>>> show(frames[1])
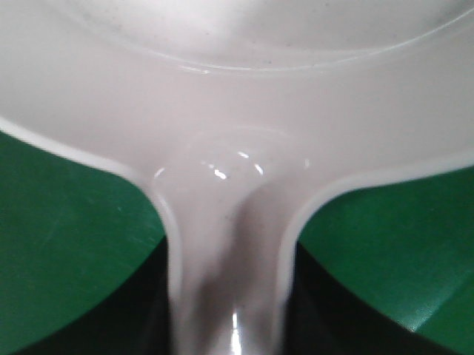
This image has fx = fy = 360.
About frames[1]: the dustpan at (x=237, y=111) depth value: 4.9 inches
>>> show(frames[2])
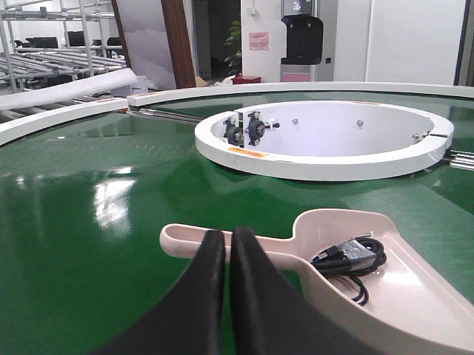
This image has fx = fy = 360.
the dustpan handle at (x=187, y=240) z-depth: 12.3 inches
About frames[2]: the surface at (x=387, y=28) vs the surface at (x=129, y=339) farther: The surface at (x=387, y=28)
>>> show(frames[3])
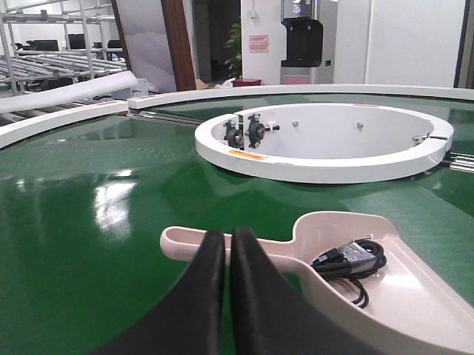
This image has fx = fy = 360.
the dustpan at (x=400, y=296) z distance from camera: 14.0 inches
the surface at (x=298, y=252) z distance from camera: 14.4 inches
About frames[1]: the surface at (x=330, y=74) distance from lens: 5.0 inches
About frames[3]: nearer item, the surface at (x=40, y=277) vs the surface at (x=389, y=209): The surface at (x=40, y=277)
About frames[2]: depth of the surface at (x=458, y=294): 13.9 inches
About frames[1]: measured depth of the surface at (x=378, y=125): 4.5 inches
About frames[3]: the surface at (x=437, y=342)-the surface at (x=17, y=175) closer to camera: The surface at (x=437, y=342)
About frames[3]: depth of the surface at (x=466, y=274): 15.3 inches
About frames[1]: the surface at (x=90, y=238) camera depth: 7.4 inches
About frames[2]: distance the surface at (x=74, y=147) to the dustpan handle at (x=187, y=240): 27.1 inches
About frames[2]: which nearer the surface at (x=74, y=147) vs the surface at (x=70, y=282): The surface at (x=70, y=282)
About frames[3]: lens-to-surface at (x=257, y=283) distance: 3.4 inches
